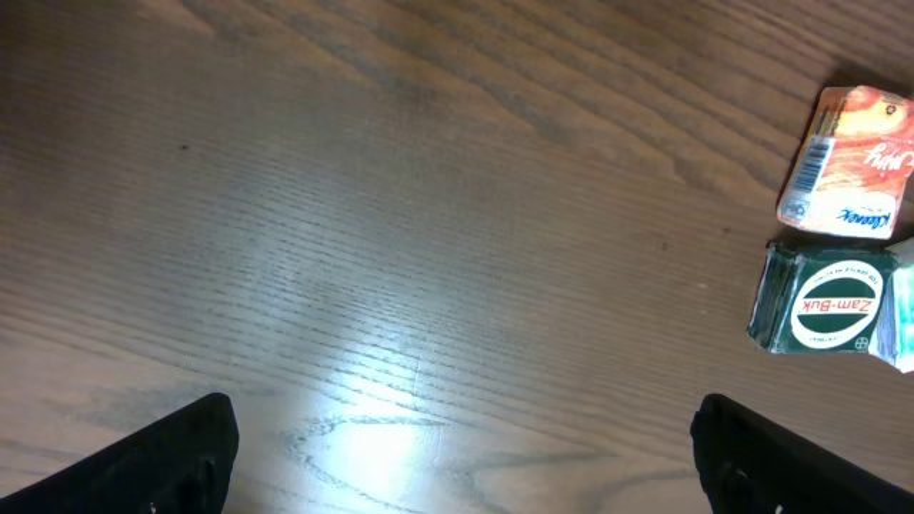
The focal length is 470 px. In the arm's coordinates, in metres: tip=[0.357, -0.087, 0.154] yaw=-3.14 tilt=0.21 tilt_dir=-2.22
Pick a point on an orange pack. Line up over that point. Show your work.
Orange pack: pixel (854, 157)
Spot straight below the gripper: (419, 233)
Gap right in the picture ≈ 0.220 m
Gap up in the picture ≈ 0.044 m
Picture right, in the arm's axes = (cos(yaw), sin(yaw)) = (cos(-3.14), sin(-3.14)) = (-1.000, -0.002)
Picture up, in the arm's axes = (-sin(yaw), cos(yaw)) = (0.002, -1.000)
Move = gap right · picture right + gap up · picture up = 0.220 · (-1.000, -0.002) + 0.044 · (0.002, -1.000) = (-0.220, -0.044) m
Target = tip + move = (0.357, -0.087) + (-0.220, -0.044) = (0.137, -0.131) m
Length of the move = √((-0.220)² + (-0.044)²) = 0.224 m
Lined up already (within 0.02 m)? 0.224 ≥ 0.02, so no
